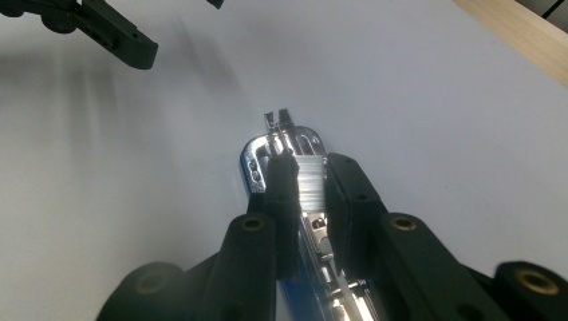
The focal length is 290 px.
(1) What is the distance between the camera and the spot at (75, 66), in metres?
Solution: approx. 0.268 m
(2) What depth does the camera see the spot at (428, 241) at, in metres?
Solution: approx. 0.063 m
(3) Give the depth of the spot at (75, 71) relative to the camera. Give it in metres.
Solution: approx. 0.264 m
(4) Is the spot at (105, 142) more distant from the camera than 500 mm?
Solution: nope
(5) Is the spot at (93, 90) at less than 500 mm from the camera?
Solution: yep
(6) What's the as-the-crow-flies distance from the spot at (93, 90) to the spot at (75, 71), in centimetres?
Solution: approx. 3.6 cm
